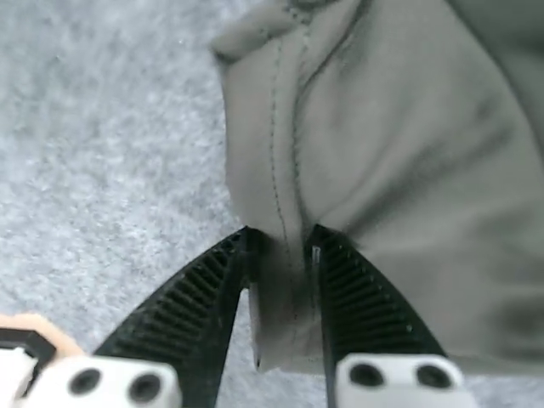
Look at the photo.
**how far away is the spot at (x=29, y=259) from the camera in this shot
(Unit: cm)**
Depth: 13.8 cm.

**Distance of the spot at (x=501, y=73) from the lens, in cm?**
About 9.6 cm from the camera.

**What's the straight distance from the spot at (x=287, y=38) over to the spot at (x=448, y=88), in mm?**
My estimate is 43 mm.

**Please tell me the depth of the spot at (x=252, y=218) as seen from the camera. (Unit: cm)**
12.0 cm from the camera.

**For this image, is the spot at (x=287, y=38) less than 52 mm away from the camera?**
No

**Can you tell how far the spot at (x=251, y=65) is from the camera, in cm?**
About 9.9 cm.

